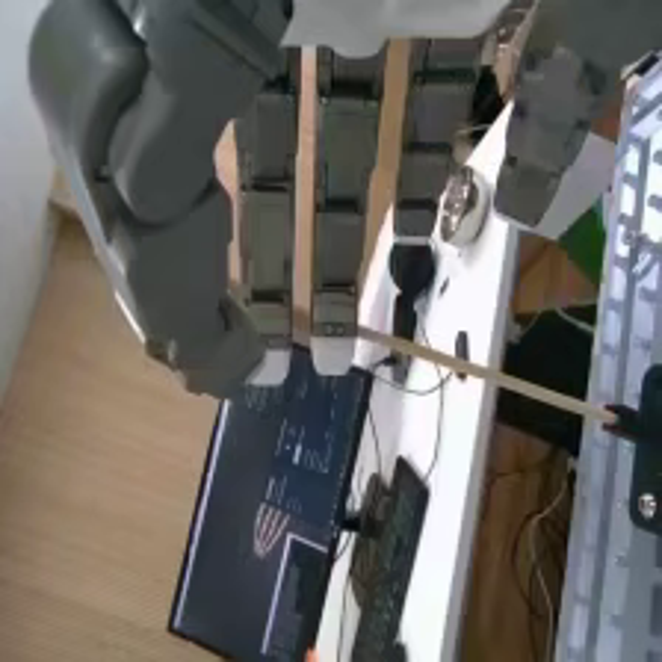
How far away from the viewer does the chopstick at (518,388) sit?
8.2 in
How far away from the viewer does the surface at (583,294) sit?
57.5 in
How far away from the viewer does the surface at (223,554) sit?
35.0 in
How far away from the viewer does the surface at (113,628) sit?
91.3 in
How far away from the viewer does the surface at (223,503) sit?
35.3 in
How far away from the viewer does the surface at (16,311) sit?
90.9 in
